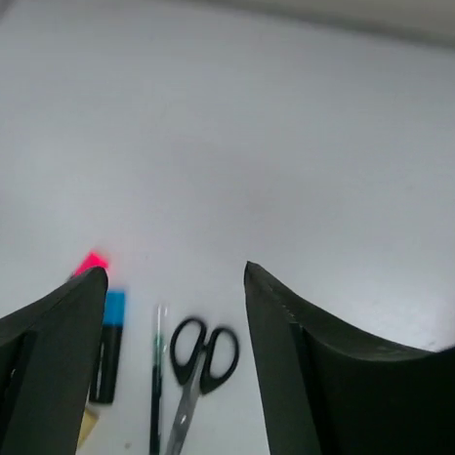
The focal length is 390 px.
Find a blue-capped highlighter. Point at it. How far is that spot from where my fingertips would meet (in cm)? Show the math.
Where the fingertips would meet: at (174, 273), depth ≈ 14.9 cm
Blue-capped highlighter: at (106, 362), depth ≈ 36.0 cm
Forward = object depth - fingertip depth = 36.0 - 14.9 = 21.1 cm
Right of the fingertips ≈ -7.1 cm
Down from the fingertips ≈ 11.1 cm
Straight-line distance = √(forward² + right² + down²) = √(21.1² + (-7.1)² + 11.1²) = 24.9 cm
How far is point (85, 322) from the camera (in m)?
0.117
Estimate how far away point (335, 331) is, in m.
0.082
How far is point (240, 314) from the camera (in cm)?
35.7
